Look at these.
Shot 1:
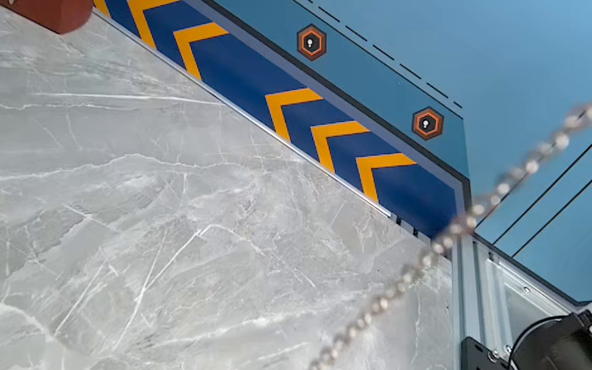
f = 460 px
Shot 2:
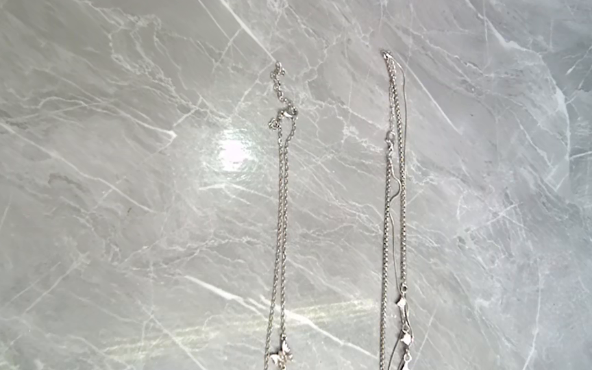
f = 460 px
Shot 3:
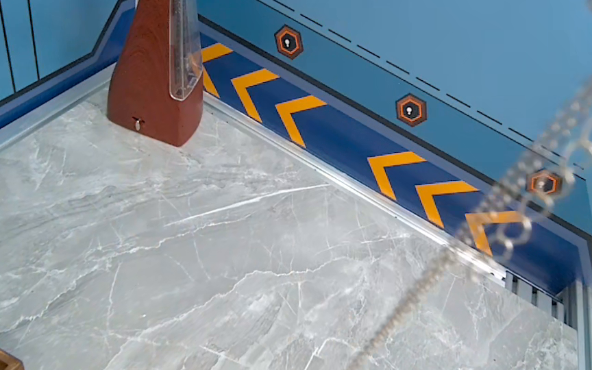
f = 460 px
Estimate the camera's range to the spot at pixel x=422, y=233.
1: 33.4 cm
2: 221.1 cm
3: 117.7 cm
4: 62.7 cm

4: 62.7 cm

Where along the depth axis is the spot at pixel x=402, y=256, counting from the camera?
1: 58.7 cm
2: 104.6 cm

1: 58.7 cm

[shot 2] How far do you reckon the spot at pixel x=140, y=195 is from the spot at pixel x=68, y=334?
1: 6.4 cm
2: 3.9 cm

1: 6.4 cm

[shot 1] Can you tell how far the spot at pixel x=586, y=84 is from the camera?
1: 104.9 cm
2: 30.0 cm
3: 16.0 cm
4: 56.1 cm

4: 56.1 cm

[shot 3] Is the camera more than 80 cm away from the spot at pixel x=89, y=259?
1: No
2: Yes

1: No

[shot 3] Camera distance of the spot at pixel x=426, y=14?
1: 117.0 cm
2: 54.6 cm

2: 54.6 cm

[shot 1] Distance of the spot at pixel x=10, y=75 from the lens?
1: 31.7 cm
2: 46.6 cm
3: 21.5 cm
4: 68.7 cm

2: 46.6 cm

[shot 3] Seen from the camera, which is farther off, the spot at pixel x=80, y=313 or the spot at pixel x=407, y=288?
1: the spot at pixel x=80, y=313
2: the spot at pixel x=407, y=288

2: the spot at pixel x=407, y=288

